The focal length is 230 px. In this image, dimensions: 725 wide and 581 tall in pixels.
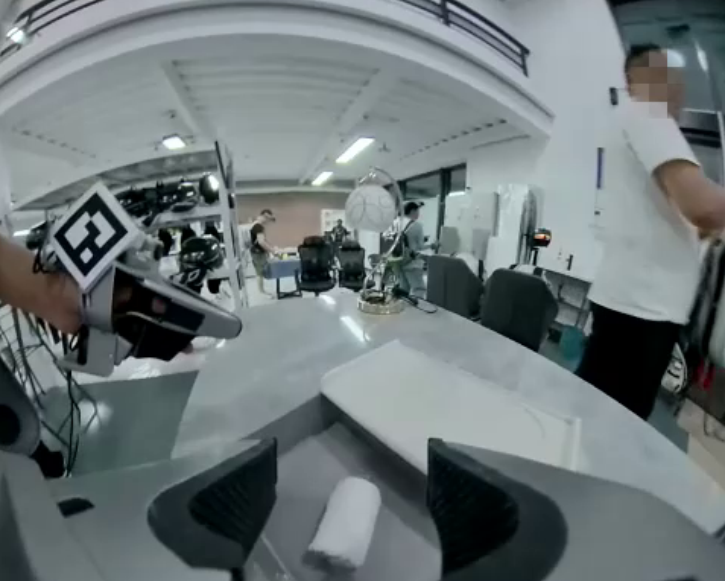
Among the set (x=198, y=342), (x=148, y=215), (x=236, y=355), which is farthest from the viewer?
(x=198, y=342)

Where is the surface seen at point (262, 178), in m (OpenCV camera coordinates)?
(-2.204, -2.584, 4.791)

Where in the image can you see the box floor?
(388, 575)

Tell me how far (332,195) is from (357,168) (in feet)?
2.764

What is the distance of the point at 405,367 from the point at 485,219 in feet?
10.061

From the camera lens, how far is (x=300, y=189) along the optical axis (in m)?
5.003

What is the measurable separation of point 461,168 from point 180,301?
472.9 centimetres

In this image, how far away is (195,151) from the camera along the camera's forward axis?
1147mm

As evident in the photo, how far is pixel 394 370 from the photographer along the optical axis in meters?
0.249

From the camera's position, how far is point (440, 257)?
1502mm

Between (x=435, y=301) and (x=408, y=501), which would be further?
(x=435, y=301)

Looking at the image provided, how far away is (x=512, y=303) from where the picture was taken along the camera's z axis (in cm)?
113.3

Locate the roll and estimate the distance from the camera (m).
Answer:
(345,520), 0.112 m

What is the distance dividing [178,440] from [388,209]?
1.978 feet

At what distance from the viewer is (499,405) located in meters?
0.191

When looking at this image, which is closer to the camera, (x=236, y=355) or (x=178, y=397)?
(x=236, y=355)

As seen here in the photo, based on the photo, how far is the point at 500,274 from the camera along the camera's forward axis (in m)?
1.153

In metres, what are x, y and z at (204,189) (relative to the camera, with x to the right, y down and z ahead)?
(-1.278, -0.883, 1.631)

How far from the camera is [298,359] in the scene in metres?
0.403
